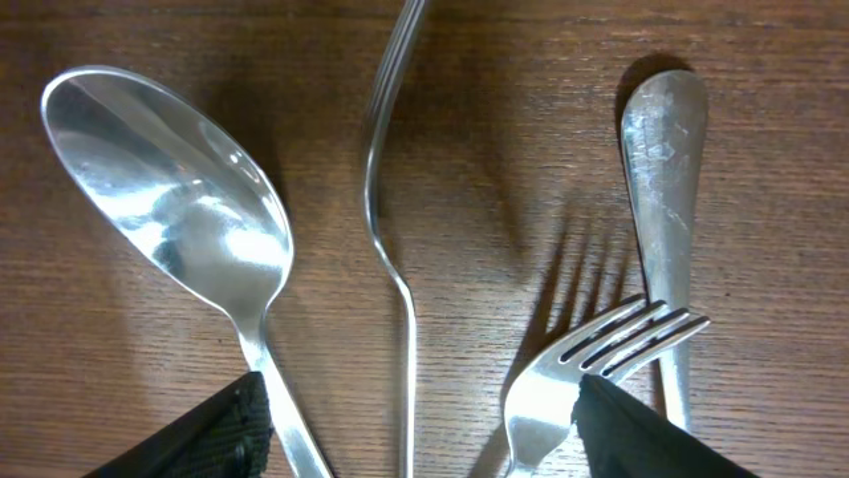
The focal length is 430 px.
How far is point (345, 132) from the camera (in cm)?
10.4
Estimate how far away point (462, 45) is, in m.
0.097
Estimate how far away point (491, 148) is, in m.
0.104
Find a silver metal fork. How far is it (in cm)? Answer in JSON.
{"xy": [608, 347], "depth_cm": 12.0}
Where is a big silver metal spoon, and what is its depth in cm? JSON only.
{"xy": [166, 174], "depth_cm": 9.9}
